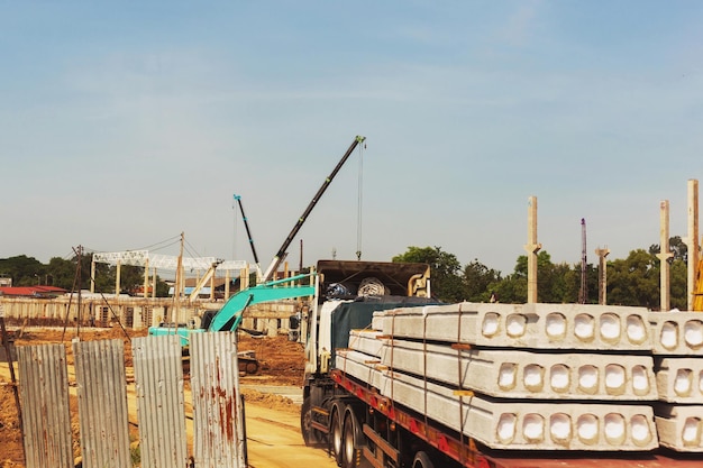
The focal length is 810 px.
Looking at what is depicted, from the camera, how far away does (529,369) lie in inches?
270

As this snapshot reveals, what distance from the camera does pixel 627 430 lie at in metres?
6.89

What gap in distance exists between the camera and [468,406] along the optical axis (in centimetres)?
734

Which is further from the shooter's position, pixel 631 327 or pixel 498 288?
pixel 498 288

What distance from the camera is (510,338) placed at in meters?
6.95

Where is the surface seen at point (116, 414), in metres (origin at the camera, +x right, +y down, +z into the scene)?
(-3.43, 2.64, 11.76)

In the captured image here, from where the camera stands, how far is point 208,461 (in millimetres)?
12242

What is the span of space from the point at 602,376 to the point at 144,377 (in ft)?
23.9

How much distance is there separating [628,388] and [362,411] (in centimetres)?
777

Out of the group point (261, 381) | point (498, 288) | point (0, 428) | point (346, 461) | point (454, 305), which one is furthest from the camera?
point (498, 288)

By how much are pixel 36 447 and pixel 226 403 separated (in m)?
2.77

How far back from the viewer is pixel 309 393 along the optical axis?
58.3 ft

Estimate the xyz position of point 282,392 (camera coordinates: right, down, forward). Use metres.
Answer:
(-2.55, 5.85, 29.77)

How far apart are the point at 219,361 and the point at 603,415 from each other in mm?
6941

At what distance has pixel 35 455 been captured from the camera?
11641 mm

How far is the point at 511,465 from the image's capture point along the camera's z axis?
6.49 meters

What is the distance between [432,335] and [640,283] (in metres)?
57.9

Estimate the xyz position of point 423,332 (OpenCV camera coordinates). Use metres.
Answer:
(0.81, 1.11, 9.03)

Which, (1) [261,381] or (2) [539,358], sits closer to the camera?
(2) [539,358]

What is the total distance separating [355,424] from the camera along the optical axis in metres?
13.8

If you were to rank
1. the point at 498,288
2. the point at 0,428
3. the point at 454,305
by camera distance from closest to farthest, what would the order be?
the point at 454,305
the point at 0,428
the point at 498,288

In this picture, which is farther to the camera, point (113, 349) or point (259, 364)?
point (259, 364)

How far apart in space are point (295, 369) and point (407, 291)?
2123 centimetres
